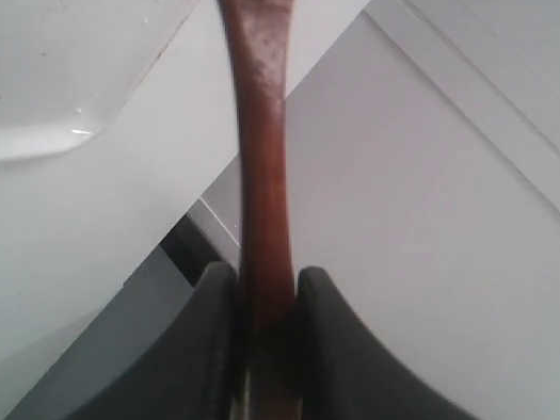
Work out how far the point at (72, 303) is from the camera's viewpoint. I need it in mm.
625
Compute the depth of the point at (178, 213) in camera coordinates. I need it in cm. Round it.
65
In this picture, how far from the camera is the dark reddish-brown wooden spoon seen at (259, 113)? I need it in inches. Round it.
3
